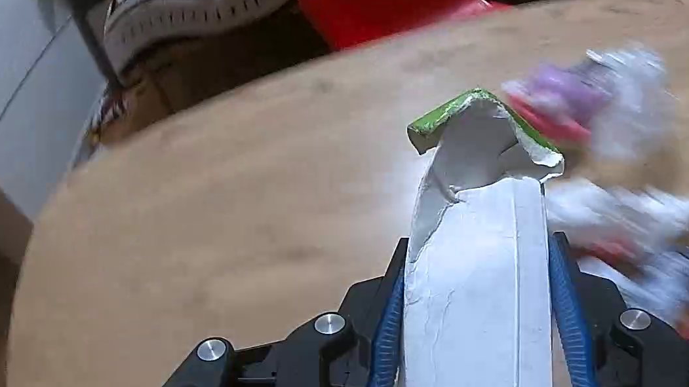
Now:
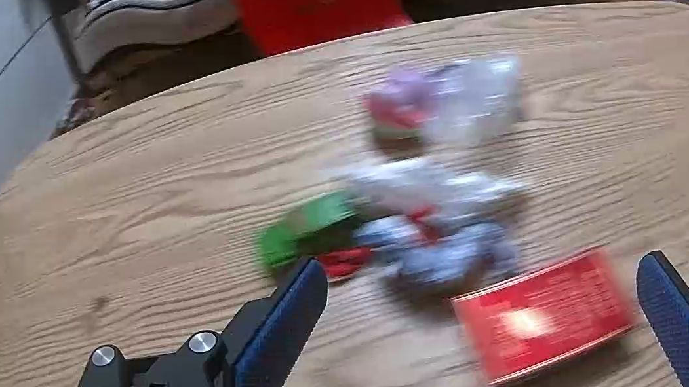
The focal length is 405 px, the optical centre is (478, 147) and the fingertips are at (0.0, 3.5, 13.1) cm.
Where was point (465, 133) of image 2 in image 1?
[632, 145]
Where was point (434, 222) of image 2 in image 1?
[635, 254]
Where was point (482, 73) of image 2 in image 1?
[645, 78]
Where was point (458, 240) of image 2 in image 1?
[660, 274]
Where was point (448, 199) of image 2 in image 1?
[646, 230]
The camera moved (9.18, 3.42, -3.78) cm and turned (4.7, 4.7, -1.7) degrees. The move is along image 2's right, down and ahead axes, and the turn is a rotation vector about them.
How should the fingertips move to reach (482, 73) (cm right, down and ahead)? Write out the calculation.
Match in image 1: (645, 78)
Lens distortion: too large to triangulate
Depth ≈ 31.2 cm
Right of the camera = (x − centre x) × depth / focal length = (482 − 478) × 31.2 / 405 = 0.3 cm
Down from the camera = (y − centre y) × depth / focal length = (73 − 147) × 31.2 / 405 = -5.7 cm
Offset = (right, down, depth) − fingertips = (0.3, -5.7, 31.2) − (0.0, 3.5, 13.1) = (0.3, -9.2, 18.1) cm
If I closed now, would that point be between the fingertips? no
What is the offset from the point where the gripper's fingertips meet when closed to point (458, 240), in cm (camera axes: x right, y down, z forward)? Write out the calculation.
Match in image 1: (660, 274)
Lens distortion: too large to triangulate
Depth ≈ 22.7 cm
Right of the camera ≈ -1.1 cm
Down from the camera ≈ 5.4 cm
Offset = (right, down, depth) − fingertips = (-1.1, 5.4, 22.7) − (0.0, 3.5, 13.1) = (-1.1, 1.9, 9.6) cm
If I closed now, would that point be between the fingertips? no
